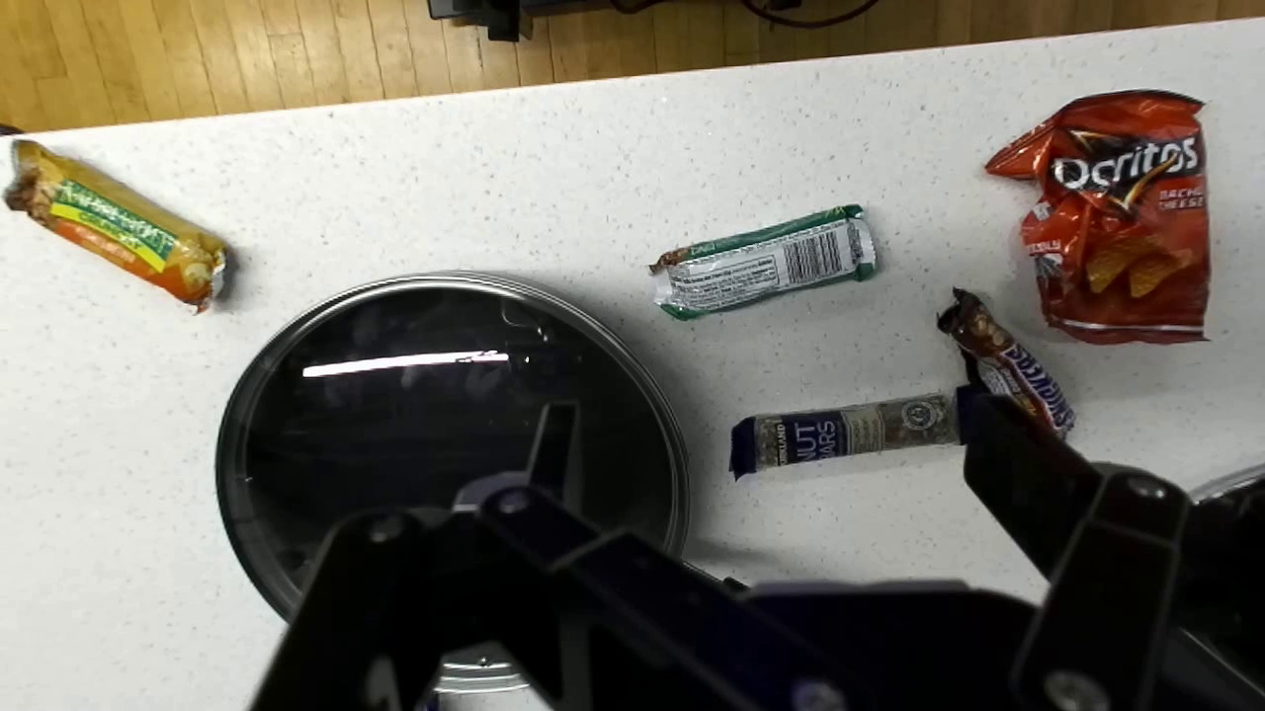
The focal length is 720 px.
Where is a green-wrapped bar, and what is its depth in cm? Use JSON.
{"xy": [766, 263], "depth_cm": 42.2}
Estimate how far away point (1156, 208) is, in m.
0.405
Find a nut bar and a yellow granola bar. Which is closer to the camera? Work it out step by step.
Nut bar: pixel (840, 433), depth ≈ 46.1 cm
Yellow granola bar: pixel (120, 227), depth ≈ 41.2 cm
Comparison: 41.2 < 46.1
Closer to the camera: yellow granola bar
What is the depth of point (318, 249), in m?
0.444
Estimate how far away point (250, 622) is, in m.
0.531
